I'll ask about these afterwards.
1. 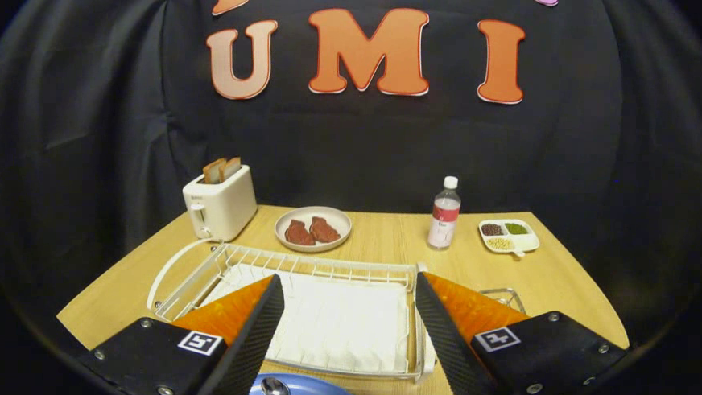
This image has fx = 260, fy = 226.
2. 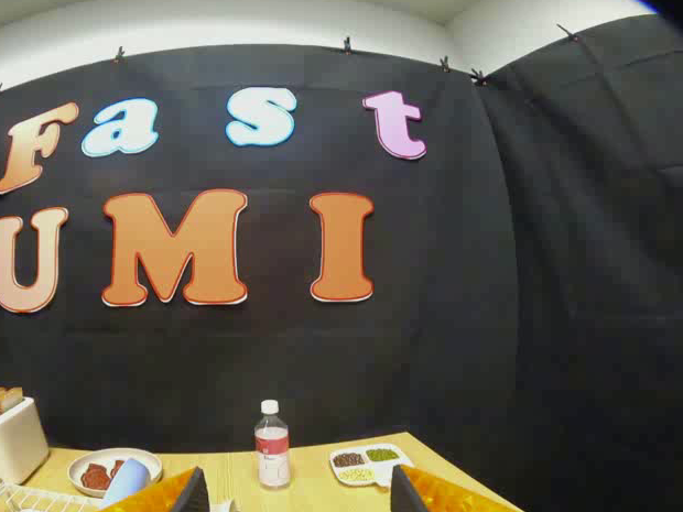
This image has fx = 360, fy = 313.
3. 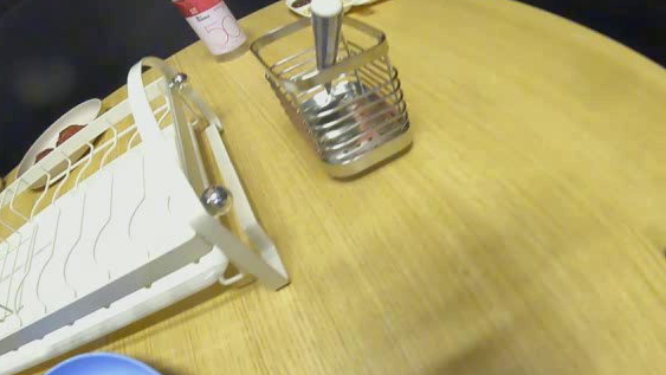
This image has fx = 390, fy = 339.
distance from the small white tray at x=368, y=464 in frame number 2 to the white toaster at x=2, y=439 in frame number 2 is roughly 0.666 meters
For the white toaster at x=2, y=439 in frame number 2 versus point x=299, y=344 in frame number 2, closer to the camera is the white toaster at x=2, y=439 in frame number 2.
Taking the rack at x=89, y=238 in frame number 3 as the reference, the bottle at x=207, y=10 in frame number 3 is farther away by 0.118 meters.
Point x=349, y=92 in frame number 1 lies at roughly 0.684 meters from the camera.
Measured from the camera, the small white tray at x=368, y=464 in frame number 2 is 0.543 meters away.
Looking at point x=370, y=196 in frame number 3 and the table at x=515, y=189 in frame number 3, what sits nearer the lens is the table at x=515, y=189 in frame number 3.
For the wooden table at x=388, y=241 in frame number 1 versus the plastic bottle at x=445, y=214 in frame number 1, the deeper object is the wooden table.
